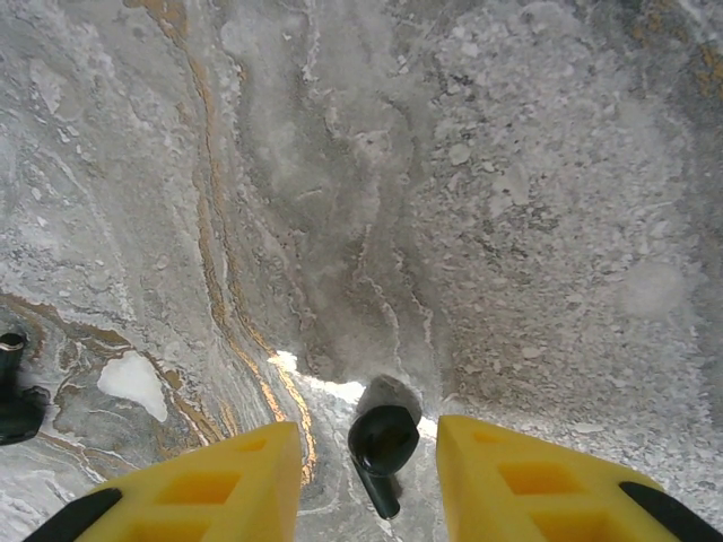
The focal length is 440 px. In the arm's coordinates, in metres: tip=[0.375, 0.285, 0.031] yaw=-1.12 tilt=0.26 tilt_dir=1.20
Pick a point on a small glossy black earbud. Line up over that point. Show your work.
Small glossy black earbud: at (382, 435)
Going straight down, the gripper lands at: (374, 416)
Offset right in the image ≈ 0.002 m
Offset up in the image ≈ -0.003 m
Image right, in the arm's axes = (cos(yaw), sin(yaw)) = (cos(-1.12), sin(-1.12)) = (0.436, -0.900)
Image up, in the arm's axes = (-sin(yaw), cos(yaw)) = (0.900, 0.436)
Move = offset right * image right + offset up * image up = 0.002 * (0.436, -0.900) + (-0.003) * (0.900, 0.436) = (-0.002, -0.003) m
Goal = tip + move = (0.375, 0.285) + (-0.002, -0.003) = (0.373, 0.282) m
Distance to move = sqrt((-0.002)^2 + (-0.003)^2) = 0.004 m
Lined up before moving (within 0.02 m)? 0.004 < 0.02, so yes
